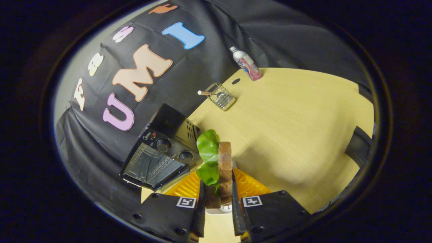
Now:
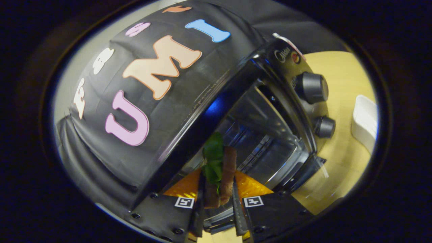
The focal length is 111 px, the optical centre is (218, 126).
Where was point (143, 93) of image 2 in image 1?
[128, 96]
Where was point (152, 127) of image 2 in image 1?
[136, 118]
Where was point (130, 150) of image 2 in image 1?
[122, 133]
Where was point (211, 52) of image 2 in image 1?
[181, 60]
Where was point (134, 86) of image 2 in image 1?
[121, 90]
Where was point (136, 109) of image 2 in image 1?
[124, 106]
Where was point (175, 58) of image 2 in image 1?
[150, 68]
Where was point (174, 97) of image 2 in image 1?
[150, 99]
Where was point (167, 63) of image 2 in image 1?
[144, 72]
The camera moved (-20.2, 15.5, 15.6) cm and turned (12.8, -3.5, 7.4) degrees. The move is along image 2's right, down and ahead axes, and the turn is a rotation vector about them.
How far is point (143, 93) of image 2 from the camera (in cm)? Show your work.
Match in image 1: (128, 96)
Lens distortion: too large to triangulate
Depth ≈ 43.9 cm
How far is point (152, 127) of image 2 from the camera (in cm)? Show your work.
Match in image 1: (136, 118)
Lens distortion: too large to triangulate
Depth ≈ 50.3 cm
